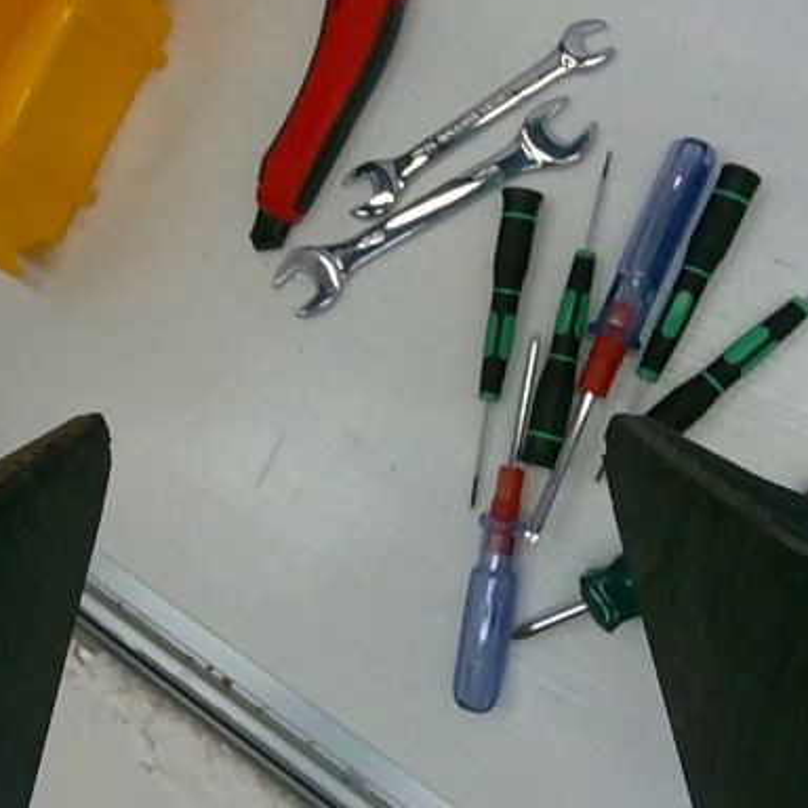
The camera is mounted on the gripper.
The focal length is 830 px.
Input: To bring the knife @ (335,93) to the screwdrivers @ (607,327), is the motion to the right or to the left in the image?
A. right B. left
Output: A
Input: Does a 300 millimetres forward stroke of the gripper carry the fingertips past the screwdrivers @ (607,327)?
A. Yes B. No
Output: A
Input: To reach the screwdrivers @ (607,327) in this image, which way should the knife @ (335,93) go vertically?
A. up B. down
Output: B
